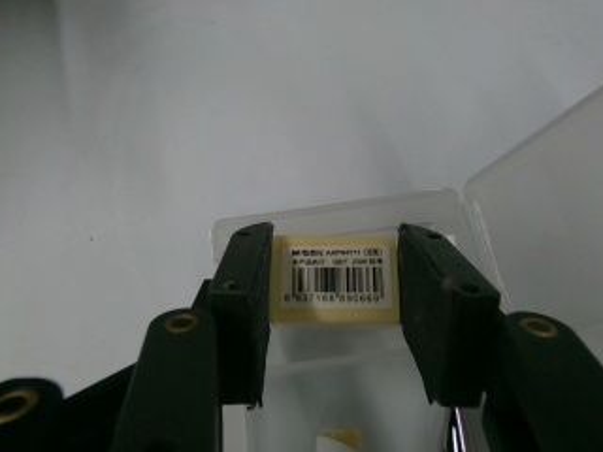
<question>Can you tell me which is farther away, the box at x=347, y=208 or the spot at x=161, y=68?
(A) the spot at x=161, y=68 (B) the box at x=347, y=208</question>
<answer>(A)</answer>
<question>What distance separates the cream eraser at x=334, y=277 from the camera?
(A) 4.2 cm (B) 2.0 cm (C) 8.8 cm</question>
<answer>(C)</answer>
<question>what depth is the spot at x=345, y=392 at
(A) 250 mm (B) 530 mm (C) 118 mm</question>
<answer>(C)</answer>
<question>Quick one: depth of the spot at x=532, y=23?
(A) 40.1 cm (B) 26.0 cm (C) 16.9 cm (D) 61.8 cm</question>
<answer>(C)</answer>
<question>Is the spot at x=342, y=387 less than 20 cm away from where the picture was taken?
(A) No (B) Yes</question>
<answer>(B)</answer>
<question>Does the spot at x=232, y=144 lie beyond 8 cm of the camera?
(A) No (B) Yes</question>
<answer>(B)</answer>
